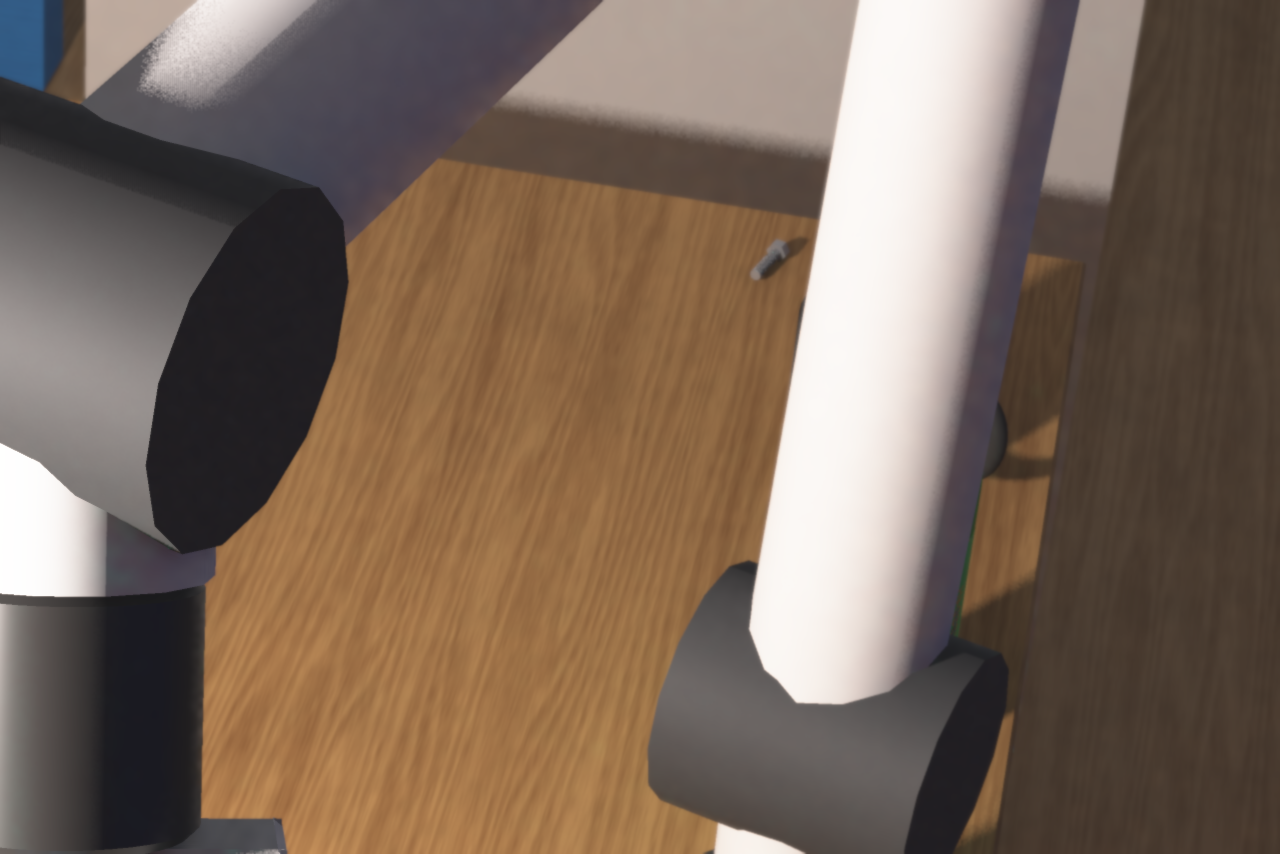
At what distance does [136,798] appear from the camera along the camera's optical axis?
1052 mm

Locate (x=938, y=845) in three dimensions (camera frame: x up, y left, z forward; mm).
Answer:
(-160, -114, 1582)

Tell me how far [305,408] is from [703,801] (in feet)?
1.709

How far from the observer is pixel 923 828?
1.551m

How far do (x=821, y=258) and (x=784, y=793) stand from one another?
0.209 m

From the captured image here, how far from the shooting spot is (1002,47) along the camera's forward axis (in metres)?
1.413

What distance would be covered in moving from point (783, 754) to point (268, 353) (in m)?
0.530

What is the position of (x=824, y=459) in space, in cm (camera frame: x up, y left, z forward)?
(-1.2, -6.7, 150.0)

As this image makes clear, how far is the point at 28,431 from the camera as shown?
102.5cm

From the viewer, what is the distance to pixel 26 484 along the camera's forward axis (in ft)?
3.392

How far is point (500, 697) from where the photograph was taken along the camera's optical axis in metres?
1.816

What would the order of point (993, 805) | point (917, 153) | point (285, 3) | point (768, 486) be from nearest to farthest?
point (285, 3), point (917, 153), point (993, 805), point (768, 486)

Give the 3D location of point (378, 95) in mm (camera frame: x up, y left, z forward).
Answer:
(87, 69, 1087)

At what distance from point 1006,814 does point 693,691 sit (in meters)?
1.210

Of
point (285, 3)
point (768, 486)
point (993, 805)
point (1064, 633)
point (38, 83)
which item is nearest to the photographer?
point (285, 3)

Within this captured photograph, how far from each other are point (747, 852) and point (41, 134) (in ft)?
2.066

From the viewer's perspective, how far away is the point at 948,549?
4.987 ft

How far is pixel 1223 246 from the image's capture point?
3335 millimetres

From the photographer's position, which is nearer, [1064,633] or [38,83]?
[1064,633]

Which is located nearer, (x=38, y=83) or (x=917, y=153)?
(x=917, y=153)

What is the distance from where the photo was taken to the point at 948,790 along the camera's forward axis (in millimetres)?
1567

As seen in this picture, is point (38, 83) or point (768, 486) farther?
point (38, 83)

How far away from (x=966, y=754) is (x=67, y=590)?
606 mm
